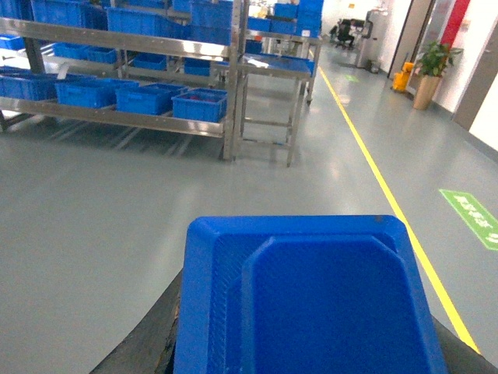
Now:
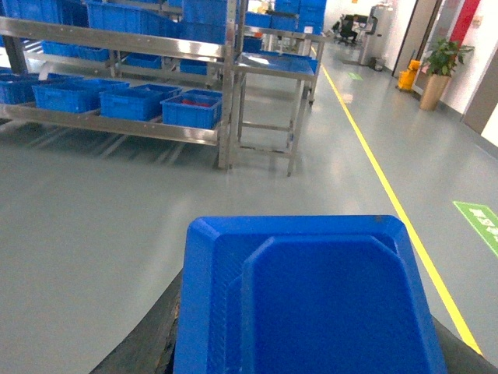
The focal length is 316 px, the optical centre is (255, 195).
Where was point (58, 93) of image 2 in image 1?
[78, 90]
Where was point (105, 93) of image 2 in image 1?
[120, 90]
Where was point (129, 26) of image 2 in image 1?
[144, 29]
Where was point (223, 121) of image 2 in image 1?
[228, 116]
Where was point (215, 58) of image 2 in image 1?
[222, 58]
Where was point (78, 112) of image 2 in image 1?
[95, 107]
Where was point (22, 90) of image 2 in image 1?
[45, 88]
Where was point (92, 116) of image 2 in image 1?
[109, 111]
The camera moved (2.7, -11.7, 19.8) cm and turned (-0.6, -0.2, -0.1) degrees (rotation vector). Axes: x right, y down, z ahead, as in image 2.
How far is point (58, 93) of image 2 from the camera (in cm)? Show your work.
In image 1: (78, 90)
Lens distortion: small
With the camera's turn undone = (78, 90) rotated by (0.6, 0.2, 0.1) degrees = (79, 86)
Disparity in x = 79 - 58 = 21 px
Pixels from centre = 79 - 255 = -176 px
Depth = (focal length * move right - pixels from centre * move ahead) / disparity = (316 * 2.7 - (-176) * 19.8) / 21 = (853.2 - (-3484.8)) / 21 = 4338 / 21 = 206.6 cm
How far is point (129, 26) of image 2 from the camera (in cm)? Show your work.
In image 1: (144, 29)
Lens distortion: small
With the camera's turn undone = (144, 29) rotated by (0.6, 0.2, 0.1) degrees = (145, 25)
Disparity in x = 145 - 129 = 16 px
Pixels from centre = 145 - 255 = -110 px
Depth = (focal length * move right - pixels from centre * move ahead) / disparity = (316 * 2.7 - (-110) * 19.8) / 16 = (853.2 - (-2178)) / 16 = 3031.2 / 16 = 189.4 cm
